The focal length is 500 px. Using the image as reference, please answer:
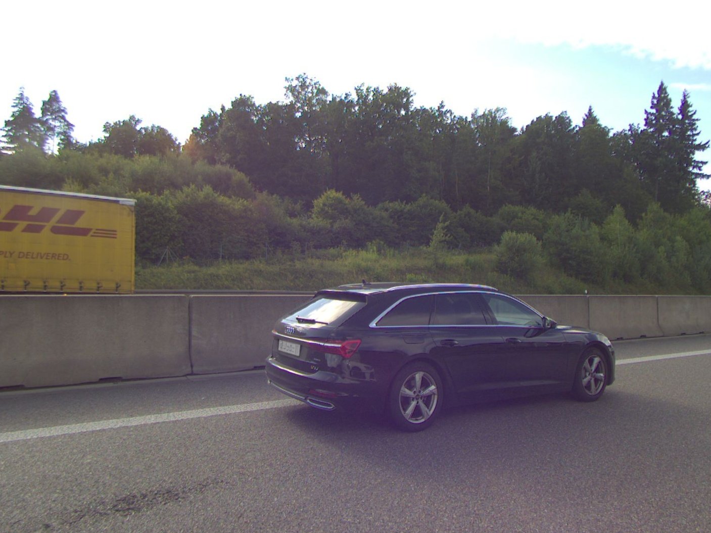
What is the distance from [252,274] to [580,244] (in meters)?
35.7

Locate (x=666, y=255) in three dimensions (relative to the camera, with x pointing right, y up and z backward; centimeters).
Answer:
(3772, 120, -6293)

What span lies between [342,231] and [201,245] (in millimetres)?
14046

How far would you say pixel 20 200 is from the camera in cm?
1499

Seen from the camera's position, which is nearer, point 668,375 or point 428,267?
point 668,375

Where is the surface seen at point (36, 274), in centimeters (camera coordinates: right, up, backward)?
(-1015, -25, -1525)

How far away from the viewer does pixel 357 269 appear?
120 ft

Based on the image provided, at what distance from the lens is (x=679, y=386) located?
7.46 metres

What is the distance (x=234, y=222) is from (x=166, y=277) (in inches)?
874

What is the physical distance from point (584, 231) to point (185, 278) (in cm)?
4072

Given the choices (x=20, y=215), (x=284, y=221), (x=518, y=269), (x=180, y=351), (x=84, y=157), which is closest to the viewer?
(x=180, y=351)

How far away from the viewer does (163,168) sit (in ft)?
185

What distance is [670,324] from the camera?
15846 millimetres

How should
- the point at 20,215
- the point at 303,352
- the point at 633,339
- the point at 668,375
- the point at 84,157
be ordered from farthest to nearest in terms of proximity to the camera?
1. the point at 84,157
2. the point at 20,215
3. the point at 633,339
4. the point at 668,375
5. the point at 303,352

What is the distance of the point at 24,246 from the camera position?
15.0m

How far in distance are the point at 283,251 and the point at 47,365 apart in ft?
109

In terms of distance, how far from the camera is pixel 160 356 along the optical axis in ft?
23.7

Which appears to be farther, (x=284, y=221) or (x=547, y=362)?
(x=284, y=221)

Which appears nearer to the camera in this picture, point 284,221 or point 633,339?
point 633,339

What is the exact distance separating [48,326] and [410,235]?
155 ft

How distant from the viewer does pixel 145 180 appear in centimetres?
5275

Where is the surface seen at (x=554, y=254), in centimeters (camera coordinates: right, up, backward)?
(2036, 117, -5258)

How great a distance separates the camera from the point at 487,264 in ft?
152
